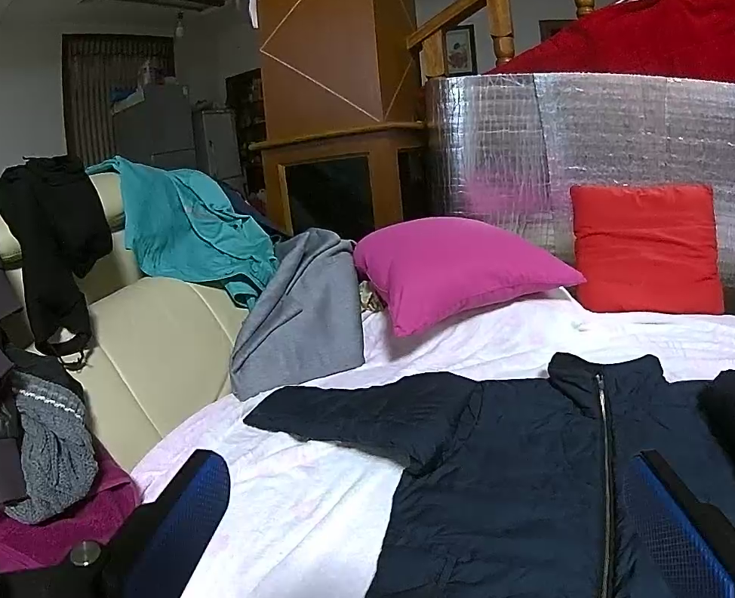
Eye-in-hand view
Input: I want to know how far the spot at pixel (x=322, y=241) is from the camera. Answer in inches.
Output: ~40.3 inches
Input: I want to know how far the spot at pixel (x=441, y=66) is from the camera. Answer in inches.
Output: ~50.0 inches
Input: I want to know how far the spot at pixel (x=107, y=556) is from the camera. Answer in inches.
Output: ~2.7 inches
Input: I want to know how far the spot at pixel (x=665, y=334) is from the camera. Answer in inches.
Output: ~30.3 inches
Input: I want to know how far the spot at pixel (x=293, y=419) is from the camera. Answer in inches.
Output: ~26.2 inches
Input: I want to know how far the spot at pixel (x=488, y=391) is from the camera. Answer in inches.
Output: ~24.9 inches
